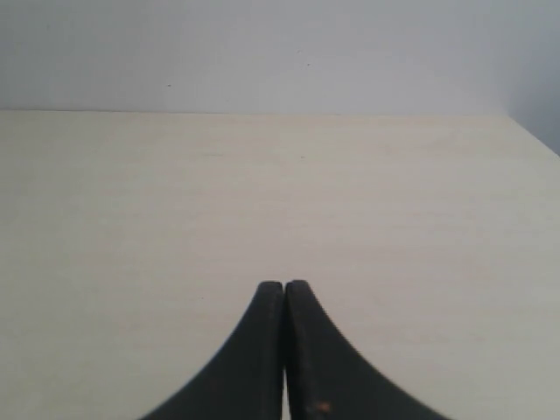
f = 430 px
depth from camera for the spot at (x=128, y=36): 59.4 cm
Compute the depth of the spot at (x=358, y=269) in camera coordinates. 38.9 cm
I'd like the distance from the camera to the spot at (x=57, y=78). 62.7 cm
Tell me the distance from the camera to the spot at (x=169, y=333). 32.3 cm
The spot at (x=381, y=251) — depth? 40.9 cm
